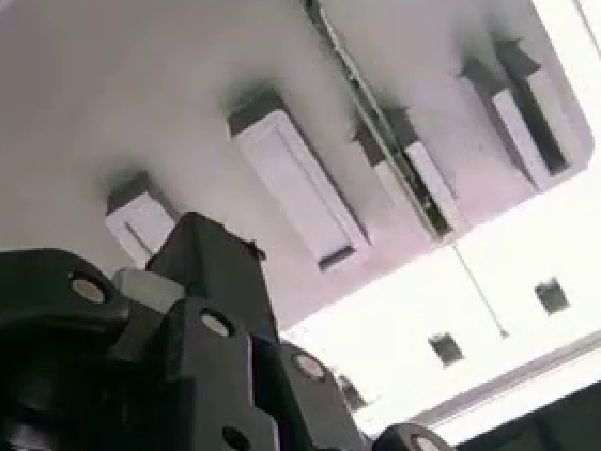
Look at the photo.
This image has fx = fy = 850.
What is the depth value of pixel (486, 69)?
about 26.2 cm
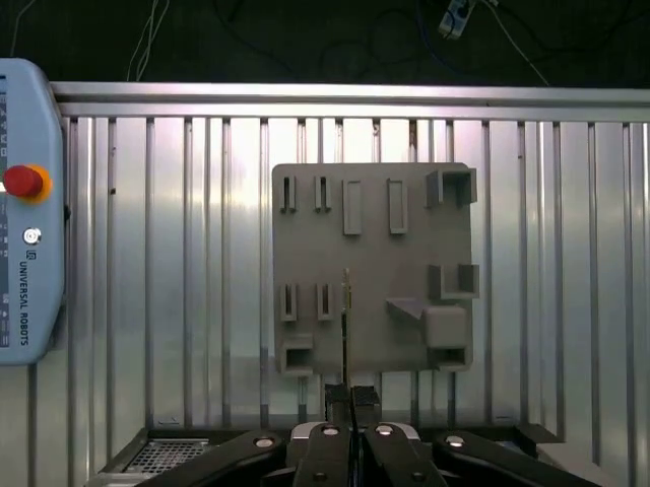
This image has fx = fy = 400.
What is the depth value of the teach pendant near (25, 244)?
about 38.0 cm
